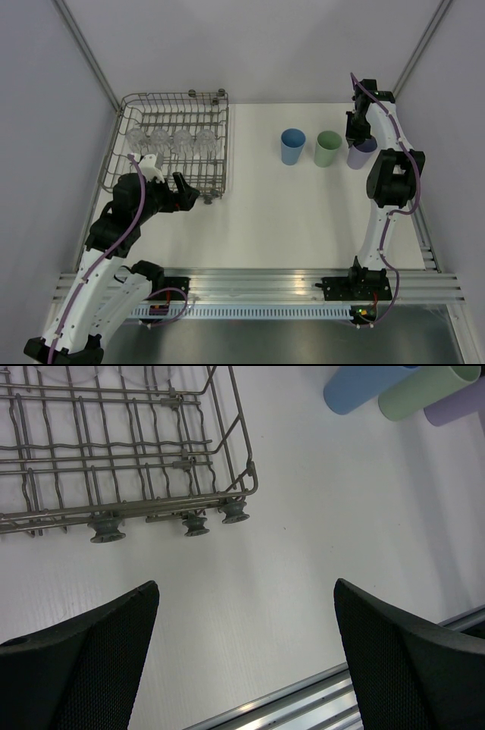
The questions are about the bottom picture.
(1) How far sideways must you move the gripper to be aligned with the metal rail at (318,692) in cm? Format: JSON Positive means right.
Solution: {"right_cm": 9.9}
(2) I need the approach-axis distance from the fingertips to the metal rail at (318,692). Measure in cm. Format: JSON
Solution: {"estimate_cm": 2.5}
